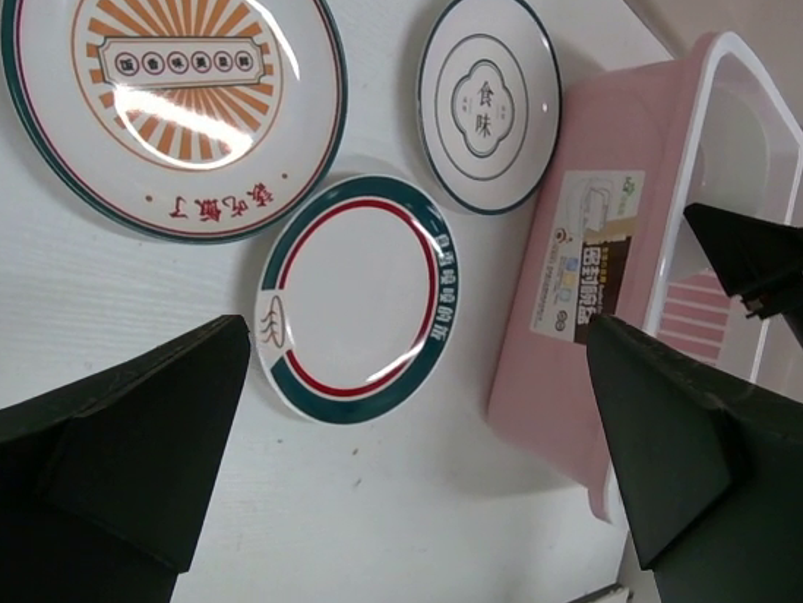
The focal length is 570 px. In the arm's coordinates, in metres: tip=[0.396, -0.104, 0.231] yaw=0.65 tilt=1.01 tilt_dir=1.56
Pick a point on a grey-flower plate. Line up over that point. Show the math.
Grey-flower plate: pixel (487, 98)
Where the gripper would land: (138, 251)
Gap right in the picture ≈ 0.277 m
Gap up in the picture ≈ 0.100 m
Picture right, in the arm's axes = (cos(yaw), sin(yaw)) = (cos(0.65), sin(0.65)) = (0.796, 0.605)
Picture up, in the arm's axes = (-sin(yaw), cos(yaw)) = (-0.605, 0.796)
Move = gap right × picture right + gap up × picture up = 0.277 × (0.796, 0.605) + 0.100 × (-0.605, 0.796) = (0.160, 0.247) m
Target = tip + move = (0.396, -0.104) + (0.160, 0.247) = (0.556, 0.143) m
Length of the move = √(0.160² + 0.247²) = 0.294 m
Lined up before moving (within 0.02 m)? 0.294 ≥ 0.02, so no
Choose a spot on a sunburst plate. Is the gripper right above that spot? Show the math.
Sunburst plate: pixel (176, 66)
Where the gripper would land: (138, 251)
Gap right in the picture ≈ 0.025 m
Gap up in the picture ≈ 0.097 m
Picture right, in the arm's axes = (cos(yaw), sin(yaw)) = (cos(0.65), sin(0.65)) = (0.796, 0.605)
Picture up, in the arm's axes = (-sin(yaw), cos(yaw)) = (-0.605, 0.796)
Move = gap right × picture right + gap up × picture up = 0.025 × (0.796, 0.605) + 0.097 × (-0.605, 0.796) = (-0.039, 0.092) m
Target = tip + move = (0.396, -0.104) + (-0.039, 0.092) = (0.357, -0.012) m
Length of the move = √((-0.039)² + 0.092²) = 0.100 m
Lined up (within 0.02 m)? 0.100 ≥ 0.02, so no
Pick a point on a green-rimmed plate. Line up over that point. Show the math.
Green-rimmed plate: pixel (356, 297)
Where the gripper would land: (138, 251)
Gap right in the picture ≈ 0.142 m
Gap up in the picture ≈ -0.048 m
Picture right, in the arm's axes = (cos(yaw), sin(yaw)) = (cos(0.65), sin(0.65)) = (0.796, 0.605)
Picture up, in the arm's axes = (-sin(yaw), cos(yaw)) = (-0.605, 0.796)
Move = gap right × picture right + gap up × picture up = 0.142 × (0.796, 0.605) + (-0.048) × (-0.605, 0.796) = (0.142, 0.048) m
Target = tip + move = (0.396, -0.104) + (0.142, 0.048) = (0.538, -0.056) m
Length of the move = √(0.142² + 0.048²) = 0.150 m
Lined up before moving (within 0.02 m)? 0.150 ≥ 0.02, so no
